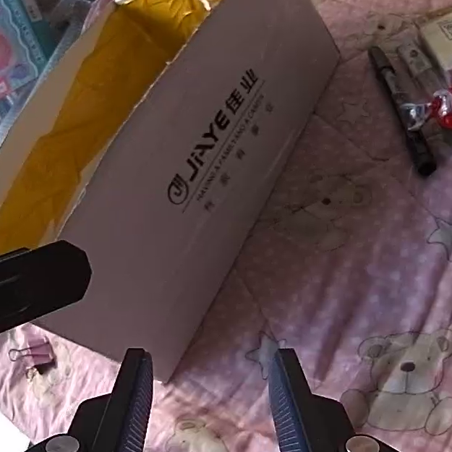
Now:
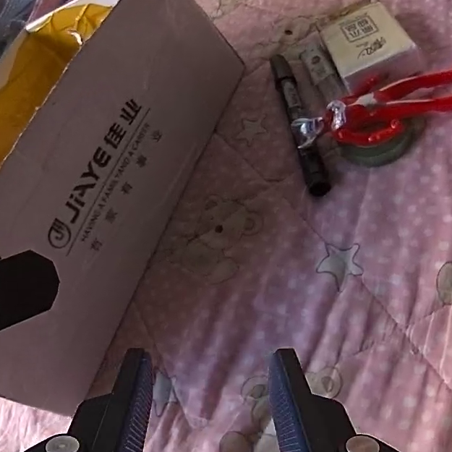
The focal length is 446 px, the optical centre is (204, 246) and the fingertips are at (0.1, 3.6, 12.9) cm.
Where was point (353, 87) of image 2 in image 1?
out of view
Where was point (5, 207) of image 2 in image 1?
[133, 157]
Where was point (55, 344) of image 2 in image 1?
[163, 301]
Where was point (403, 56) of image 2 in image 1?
out of view
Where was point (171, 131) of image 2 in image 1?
[280, 105]
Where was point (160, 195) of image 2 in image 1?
[267, 166]
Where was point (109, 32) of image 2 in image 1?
[233, 4]
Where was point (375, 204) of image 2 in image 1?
out of view
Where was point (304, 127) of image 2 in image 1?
[413, 111]
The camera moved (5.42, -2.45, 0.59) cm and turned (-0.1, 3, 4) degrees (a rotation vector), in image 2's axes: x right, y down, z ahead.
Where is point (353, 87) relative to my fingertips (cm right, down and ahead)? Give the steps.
Match in image 1: out of view, so can't triangulate
Estimated depth ≈ 25.6 cm
Right of the camera ≈ 9.3 cm
Down from the camera ≈ -10.0 cm
Offset = (right, down, depth) - fingertips = (9.3, -10.0, 25.6) - (0.1, 3.6, 12.9) = (9.2, -13.6, 12.7) cm
Between the fingers? no
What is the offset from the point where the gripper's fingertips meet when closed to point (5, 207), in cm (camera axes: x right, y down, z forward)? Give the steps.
Match in image 1: (133, 157)
Lens distortion: too large to triangulate
Estimated depth ≈ 23.1 cm
Right of the camera ≈ -11.1 cm
Down from the camera ≈ -2.1 cm
Offset = (right, down, depth) - fingertips = (-11.1, -2.1, 23.1) - (0.1, 3.6, 12.9) = (-11.2, -5.7, 10.2) cm
Between the fingers? no
